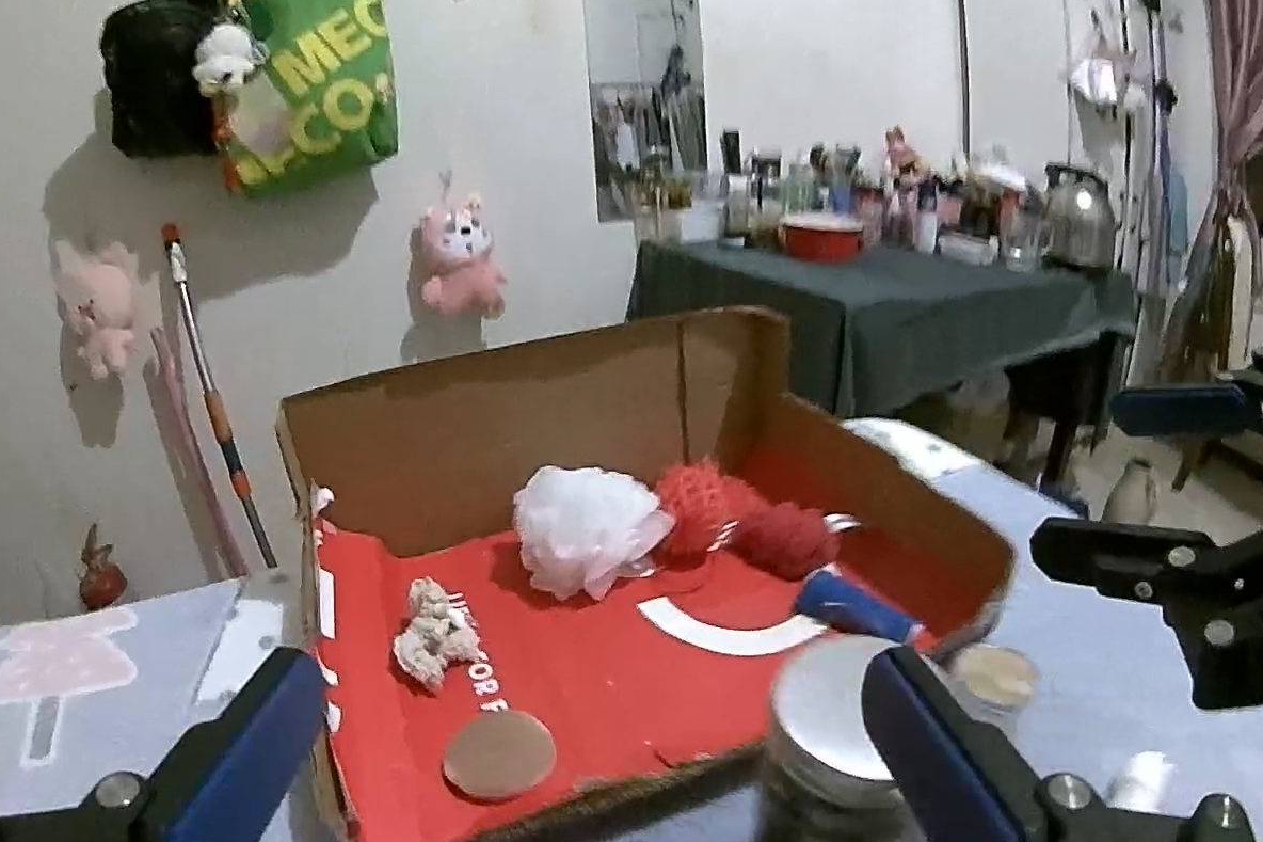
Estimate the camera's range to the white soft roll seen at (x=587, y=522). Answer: 38.9 cm
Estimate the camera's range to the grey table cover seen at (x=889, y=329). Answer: 94.1 cm
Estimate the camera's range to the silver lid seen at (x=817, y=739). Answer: 15.9 cm
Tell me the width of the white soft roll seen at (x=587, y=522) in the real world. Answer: 8.5 cm
